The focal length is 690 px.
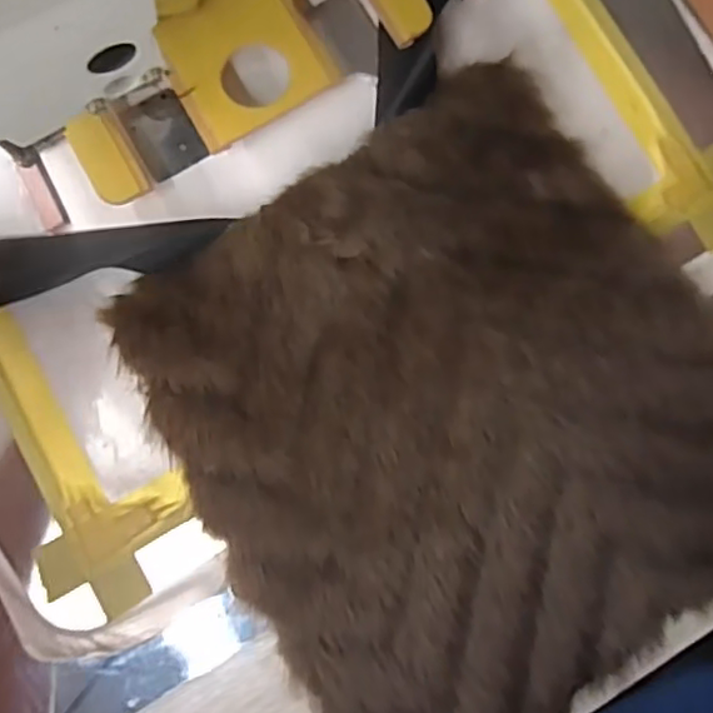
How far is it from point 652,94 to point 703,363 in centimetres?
13.6

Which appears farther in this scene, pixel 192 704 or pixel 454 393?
pixel 192 704

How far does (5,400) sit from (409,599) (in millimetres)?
210

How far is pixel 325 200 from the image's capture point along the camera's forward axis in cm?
31.0

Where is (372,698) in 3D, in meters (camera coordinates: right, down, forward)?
(0.008, 0.145, 0.342)

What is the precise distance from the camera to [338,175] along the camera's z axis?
0.312 m

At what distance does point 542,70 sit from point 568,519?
0.716 ft

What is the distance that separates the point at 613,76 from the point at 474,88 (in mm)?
78

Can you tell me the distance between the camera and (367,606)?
1.093 feet

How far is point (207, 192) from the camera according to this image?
340mm

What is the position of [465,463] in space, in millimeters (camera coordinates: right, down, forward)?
(50, 45, 328)

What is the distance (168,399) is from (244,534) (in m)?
0.069

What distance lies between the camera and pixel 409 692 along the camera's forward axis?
0.340 m

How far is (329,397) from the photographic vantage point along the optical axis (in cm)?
32.8

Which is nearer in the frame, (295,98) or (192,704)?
(295,98)

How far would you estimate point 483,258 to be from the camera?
0.322 meters

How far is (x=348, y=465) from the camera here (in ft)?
1.081

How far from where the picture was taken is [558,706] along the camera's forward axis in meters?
0.350

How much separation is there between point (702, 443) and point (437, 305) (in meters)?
0.140

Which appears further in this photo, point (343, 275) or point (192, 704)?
point (192, 704)

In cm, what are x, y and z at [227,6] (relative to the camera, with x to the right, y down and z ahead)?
(-6.3, -17.0, 31.4)
